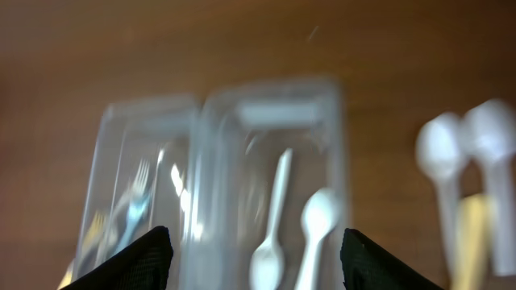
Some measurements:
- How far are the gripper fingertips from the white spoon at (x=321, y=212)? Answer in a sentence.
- It measures 19.8 centimetres.
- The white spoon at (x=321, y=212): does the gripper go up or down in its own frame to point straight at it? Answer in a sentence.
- It's down.
